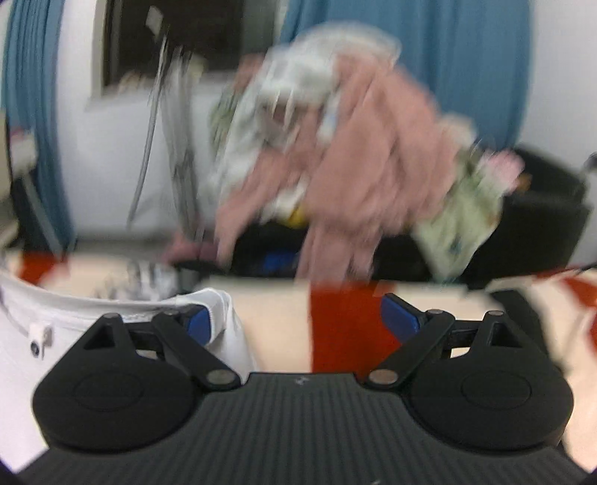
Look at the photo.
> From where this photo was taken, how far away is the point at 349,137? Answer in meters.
Approx. 0.644 meters
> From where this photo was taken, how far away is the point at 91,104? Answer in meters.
Approx. 0.991 meters
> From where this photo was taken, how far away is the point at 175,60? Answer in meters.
Approx. 0.745 meters
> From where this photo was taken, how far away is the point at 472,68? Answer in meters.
Approx. 1.052 meters
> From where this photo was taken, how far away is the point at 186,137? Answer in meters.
Approx. 0.949 meters
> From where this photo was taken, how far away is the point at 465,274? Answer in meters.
Approx. 0.779 meters
